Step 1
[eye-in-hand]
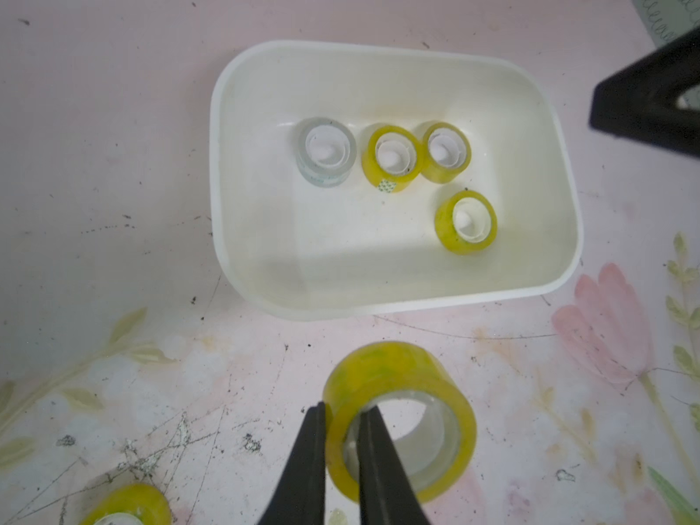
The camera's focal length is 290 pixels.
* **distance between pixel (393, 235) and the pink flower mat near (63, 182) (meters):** 0.24
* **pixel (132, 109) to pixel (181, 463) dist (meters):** 0.24
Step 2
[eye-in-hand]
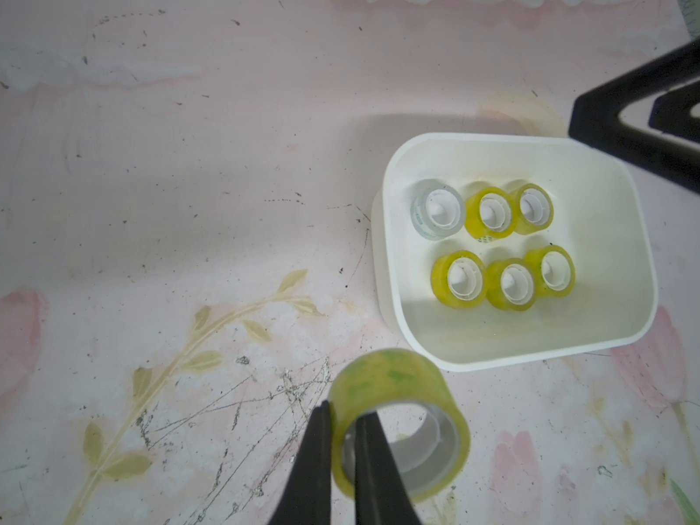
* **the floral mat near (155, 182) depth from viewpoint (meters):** 0.23
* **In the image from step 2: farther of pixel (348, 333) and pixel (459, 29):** pixel (459, 29)
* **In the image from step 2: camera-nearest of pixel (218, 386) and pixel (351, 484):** pixel (351, 484)
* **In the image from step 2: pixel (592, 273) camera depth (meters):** 0.32
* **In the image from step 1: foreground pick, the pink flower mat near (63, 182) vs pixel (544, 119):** pink flower mat near (63, 182)
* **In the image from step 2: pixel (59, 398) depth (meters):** 0.20
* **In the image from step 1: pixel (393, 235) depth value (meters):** 0.25
